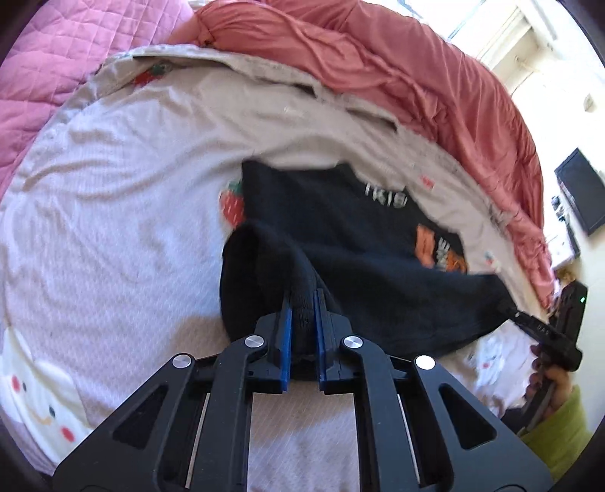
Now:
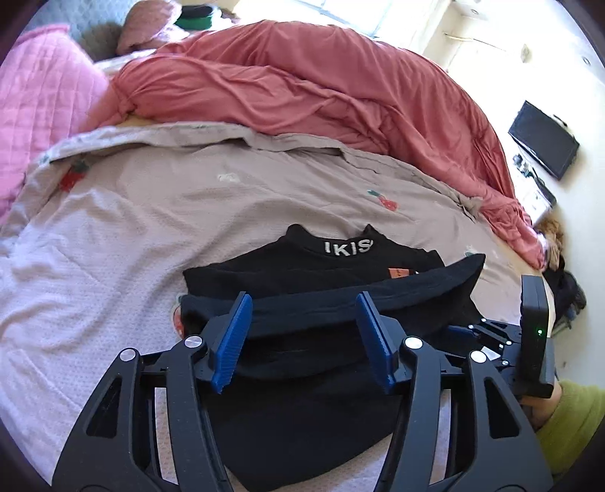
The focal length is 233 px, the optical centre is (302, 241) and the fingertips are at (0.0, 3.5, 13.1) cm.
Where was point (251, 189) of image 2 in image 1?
[312, 125]
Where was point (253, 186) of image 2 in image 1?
[314, 124]
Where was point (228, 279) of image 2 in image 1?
[281, 180]
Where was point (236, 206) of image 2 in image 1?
[297, 133]
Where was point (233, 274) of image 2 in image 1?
[288, 177]
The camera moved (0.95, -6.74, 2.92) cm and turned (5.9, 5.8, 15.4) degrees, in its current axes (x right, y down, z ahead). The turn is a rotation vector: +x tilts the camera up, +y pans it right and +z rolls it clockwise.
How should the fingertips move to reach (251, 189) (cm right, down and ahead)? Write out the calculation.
In image 1: (312, 125)
Lens distortion: too large to triangulate
Estimated depth: about 31.8 cm
Right of the camera: about -7.1 cm
Down from the camera: about -7.4 cm
Offset = (right, down, depth) - fingertips = (-7.1, -7.4, 31.8) - (0.0, 3.5, 13.1) = (-7.1, -10.9, 18.7) cm
Between the fingers? no
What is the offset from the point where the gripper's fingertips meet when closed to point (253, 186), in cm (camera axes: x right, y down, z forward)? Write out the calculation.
In image 1: (314, 124)
Lens distortion: too large to triangulate
Estimated depth: about 32.5 cm
Right of the camera: about -6.9 cm
Down from the camera: about -7.9 cm
Offset = (right, down, depth) - fingertips = (-6.9, -7.9, 32.5) - (0.0, 3.5, 13.1) = (-6.9, -11.4, 19.4) cm
Between the fingers? no
